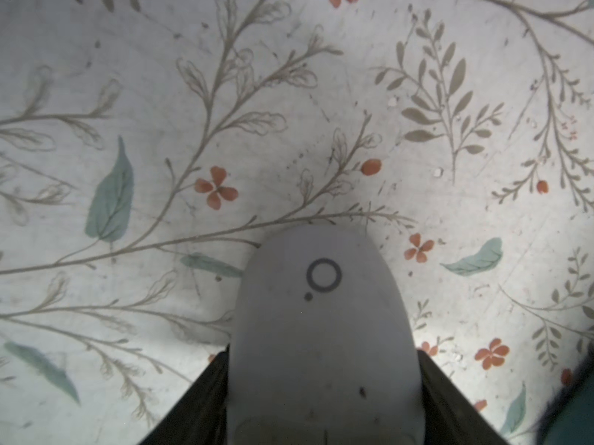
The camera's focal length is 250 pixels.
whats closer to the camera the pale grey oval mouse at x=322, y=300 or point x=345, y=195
The pale grey oval mouse at x=322, y=300.
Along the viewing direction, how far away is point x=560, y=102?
Approx. 8.9 cm.
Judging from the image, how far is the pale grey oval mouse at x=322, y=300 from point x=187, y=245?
Approx. 5.6 cm.
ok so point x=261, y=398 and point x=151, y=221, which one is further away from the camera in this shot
Point x=151, y=221.
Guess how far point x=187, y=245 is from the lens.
Approx. 9.8 cm.
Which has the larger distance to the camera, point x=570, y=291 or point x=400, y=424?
Point x=570, y=291.
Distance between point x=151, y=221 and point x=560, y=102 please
Approx. 16.2 cm.
